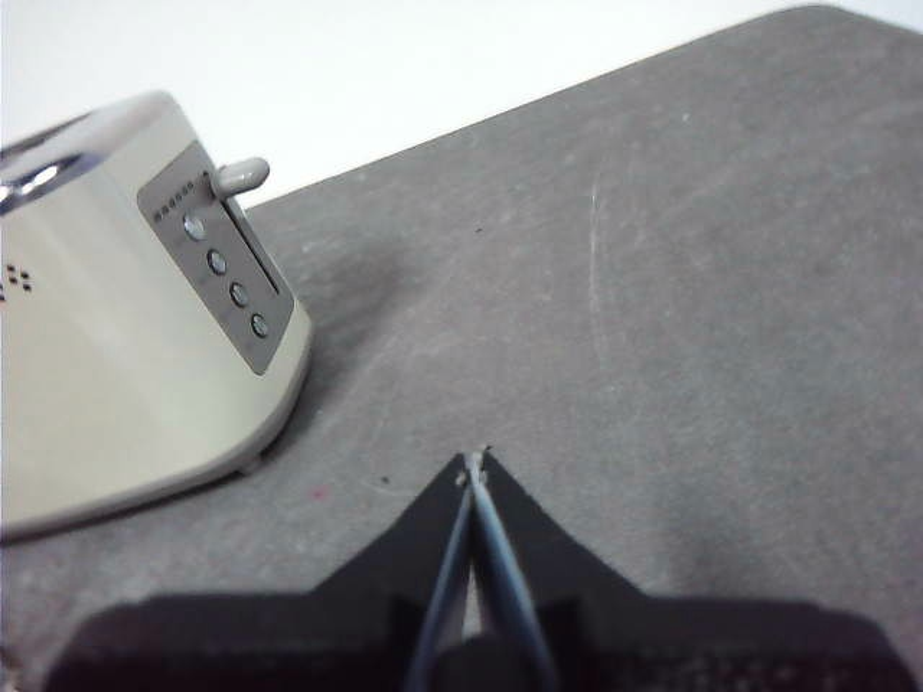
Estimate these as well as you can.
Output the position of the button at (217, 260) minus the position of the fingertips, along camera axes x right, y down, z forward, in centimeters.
(-13.6, -7.4, 22.1)
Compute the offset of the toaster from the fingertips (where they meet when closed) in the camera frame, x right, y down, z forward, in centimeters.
(-15.0, -3.5, 18.7)
